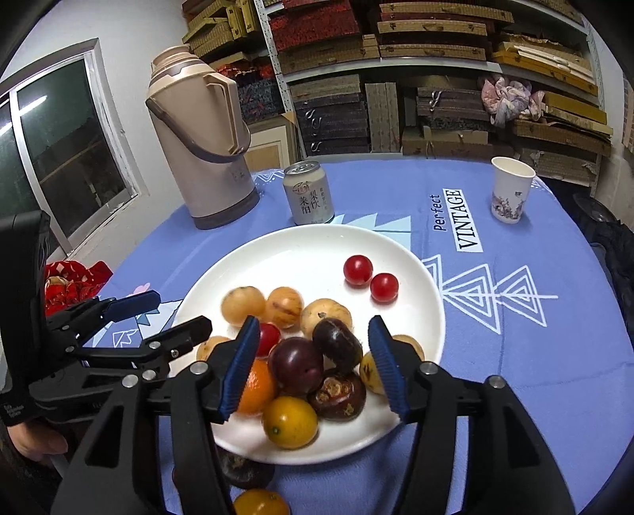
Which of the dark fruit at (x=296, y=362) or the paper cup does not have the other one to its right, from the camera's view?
the paper cup
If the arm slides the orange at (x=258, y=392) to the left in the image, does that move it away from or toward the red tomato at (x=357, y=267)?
away from
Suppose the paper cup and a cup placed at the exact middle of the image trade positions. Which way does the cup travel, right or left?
right
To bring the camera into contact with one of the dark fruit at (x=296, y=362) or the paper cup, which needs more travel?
the paper cup
